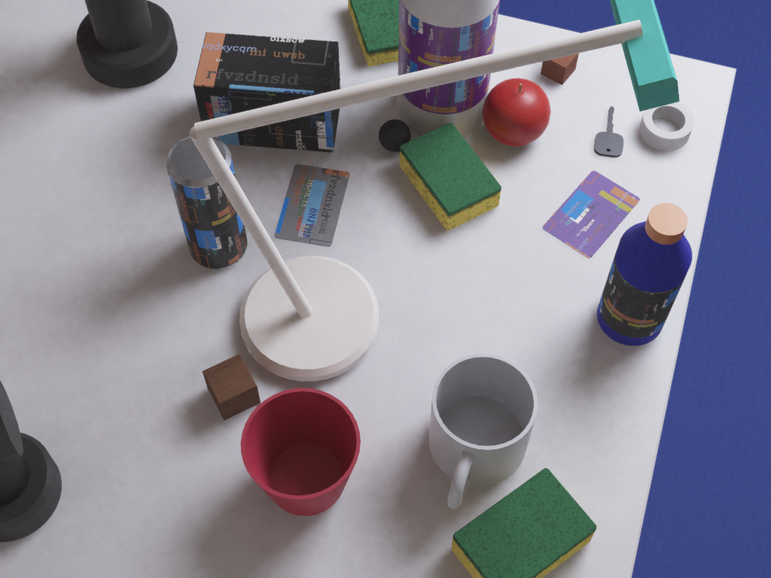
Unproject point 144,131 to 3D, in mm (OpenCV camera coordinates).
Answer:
(-235, -154, 1099)

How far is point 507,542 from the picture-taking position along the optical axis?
0.857m

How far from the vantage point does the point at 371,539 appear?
89.2 centimetres

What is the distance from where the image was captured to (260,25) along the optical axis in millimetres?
1170

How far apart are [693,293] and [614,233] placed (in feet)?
2.628

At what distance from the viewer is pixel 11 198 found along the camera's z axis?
1.058m

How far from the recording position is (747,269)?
5.944 feet

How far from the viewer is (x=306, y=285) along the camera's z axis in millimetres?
989

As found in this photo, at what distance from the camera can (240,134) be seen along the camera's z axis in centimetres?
107.4

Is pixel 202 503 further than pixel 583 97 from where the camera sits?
No

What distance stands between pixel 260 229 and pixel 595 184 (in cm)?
36.6

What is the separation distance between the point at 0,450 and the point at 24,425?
0.160m

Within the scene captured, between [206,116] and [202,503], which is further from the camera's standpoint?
[206,116]

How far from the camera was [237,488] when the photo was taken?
91.3 centimetres

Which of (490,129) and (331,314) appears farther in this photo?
(490,129)

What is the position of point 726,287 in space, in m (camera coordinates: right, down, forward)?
(0.544, -0.003, 1.795)

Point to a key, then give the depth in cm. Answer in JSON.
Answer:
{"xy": [609, 140], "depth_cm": 109.0}
